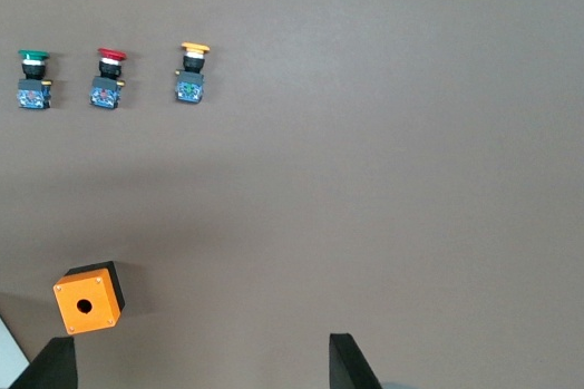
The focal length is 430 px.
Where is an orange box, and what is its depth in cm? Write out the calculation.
Position in the image: (88, 294)
Endpoints: (58, 306), (120, 290)
Apparent size = √((120 - 58)² + (306 - 290)²) = 64 px
True size ≈ 8.9 cm
Depth = focal length × true size / apparent size = 430 × 8.9 / 64 = 59.8 cm
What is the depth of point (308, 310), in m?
0.680
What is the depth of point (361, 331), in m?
0.688
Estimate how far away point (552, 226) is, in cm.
65.4
